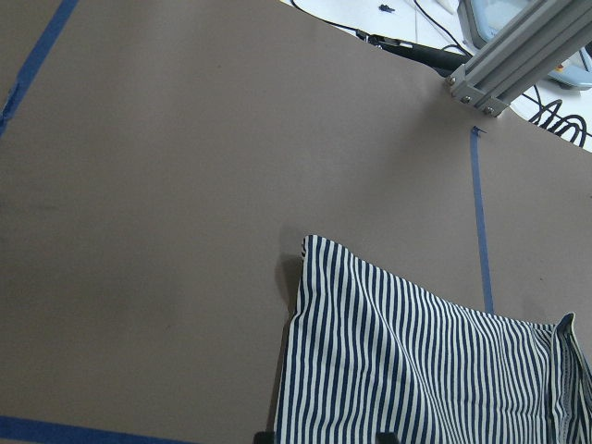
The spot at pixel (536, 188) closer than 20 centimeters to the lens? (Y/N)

N

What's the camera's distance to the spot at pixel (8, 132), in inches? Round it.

11 inches

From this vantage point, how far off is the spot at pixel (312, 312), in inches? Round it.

12 inches

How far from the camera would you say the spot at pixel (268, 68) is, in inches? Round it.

15 inches

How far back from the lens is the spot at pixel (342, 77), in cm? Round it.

42 centimeters

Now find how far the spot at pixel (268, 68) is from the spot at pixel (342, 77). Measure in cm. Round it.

8 centimeters

